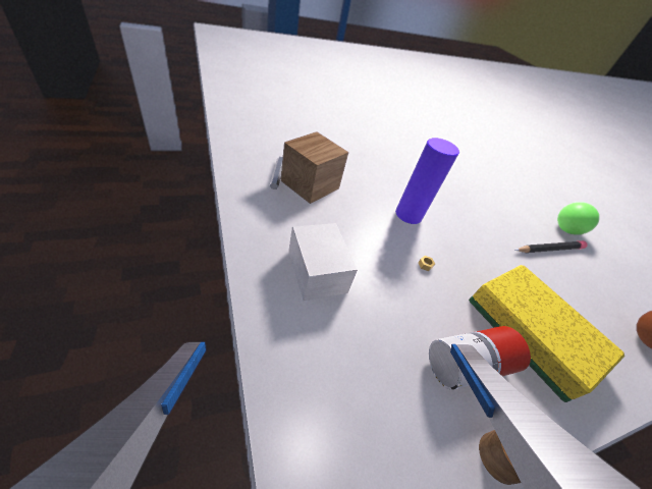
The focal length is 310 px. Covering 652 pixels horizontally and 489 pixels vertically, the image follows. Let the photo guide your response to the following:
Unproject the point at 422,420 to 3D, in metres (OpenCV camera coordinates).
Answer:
(0.063, 0.115, 0.200)

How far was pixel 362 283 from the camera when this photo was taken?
0.268 m

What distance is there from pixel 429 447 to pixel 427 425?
1.2 centimetres

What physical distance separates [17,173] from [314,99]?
1.365m

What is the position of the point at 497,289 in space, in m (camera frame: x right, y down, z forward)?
(0.145, 0.038, 0.258)

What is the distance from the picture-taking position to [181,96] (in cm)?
187.5

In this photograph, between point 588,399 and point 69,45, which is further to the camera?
point 69,45

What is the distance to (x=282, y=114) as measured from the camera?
460mm

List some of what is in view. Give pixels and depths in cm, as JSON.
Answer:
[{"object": "cylinder", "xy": [426, 179], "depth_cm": 29.7}, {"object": "battery", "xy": [489, 344], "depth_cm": 21.0}, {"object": "nut", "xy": [428, 261], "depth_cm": 29.8}, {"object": "ball", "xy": [578, 218], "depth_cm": 35.7}, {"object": "sponge", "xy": [549, 332], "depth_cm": 23.7}, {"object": "pencil", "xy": [552, 247], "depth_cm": 34.3}]

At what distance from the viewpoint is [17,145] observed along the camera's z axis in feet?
4.290

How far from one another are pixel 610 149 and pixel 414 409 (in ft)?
2.414

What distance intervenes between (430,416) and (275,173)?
0.878 feet

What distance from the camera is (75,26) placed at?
1630 millimetres

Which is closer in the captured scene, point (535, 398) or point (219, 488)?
point (535, 398)

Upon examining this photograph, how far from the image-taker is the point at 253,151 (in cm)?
37.8

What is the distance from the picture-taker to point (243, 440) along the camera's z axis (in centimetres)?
74.4

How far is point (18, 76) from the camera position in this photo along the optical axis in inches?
66.16

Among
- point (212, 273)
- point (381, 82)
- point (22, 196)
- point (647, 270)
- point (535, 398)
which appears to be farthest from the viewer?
point (22, 196)
